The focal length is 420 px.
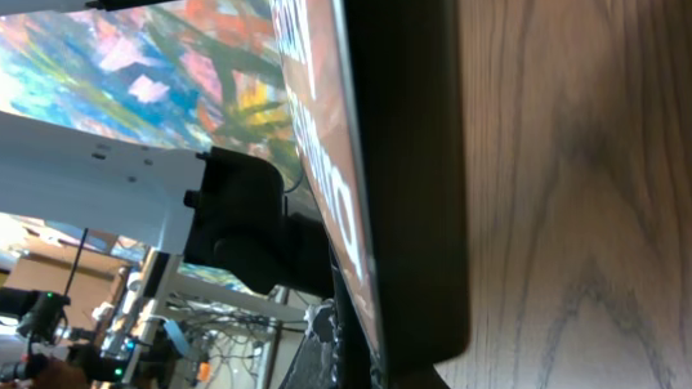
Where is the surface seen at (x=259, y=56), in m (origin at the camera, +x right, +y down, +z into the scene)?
(-0.210, -0.337, 1.003)

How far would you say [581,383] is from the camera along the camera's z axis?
0.201 metres

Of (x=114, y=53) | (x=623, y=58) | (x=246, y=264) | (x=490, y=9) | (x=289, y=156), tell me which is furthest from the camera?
(x=289, y=156)

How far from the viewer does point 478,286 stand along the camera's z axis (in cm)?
27.7

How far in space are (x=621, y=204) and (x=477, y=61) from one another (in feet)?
0.648

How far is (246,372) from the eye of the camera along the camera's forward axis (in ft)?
9.135

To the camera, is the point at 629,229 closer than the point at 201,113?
Yes

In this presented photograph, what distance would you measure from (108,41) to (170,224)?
3.240ft

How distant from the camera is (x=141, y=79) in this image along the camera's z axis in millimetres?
1147

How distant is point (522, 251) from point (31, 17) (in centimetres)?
123.8

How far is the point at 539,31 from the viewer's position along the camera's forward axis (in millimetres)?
310

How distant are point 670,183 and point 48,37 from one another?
131.9 cm

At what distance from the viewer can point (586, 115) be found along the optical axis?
24.9cm

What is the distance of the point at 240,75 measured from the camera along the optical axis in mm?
1077

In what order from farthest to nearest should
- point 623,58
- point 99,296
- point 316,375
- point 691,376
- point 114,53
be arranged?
1. point 99,296
2. point 114,53
3. point 623,58
4. point 691,376
5. point 316,375

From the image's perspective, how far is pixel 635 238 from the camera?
0.202 meters

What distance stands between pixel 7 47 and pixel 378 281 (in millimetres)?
1467

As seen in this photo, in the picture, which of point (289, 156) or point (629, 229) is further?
point (289, 156)

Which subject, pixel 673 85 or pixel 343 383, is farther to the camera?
pixel 673 85

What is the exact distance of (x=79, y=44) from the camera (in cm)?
105.5

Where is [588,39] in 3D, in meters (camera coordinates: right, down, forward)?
(0.159, -0.102, 0.268)

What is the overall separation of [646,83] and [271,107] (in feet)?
3.424

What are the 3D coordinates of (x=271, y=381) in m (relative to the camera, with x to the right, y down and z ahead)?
(-0.437, 1.096, 2.477)
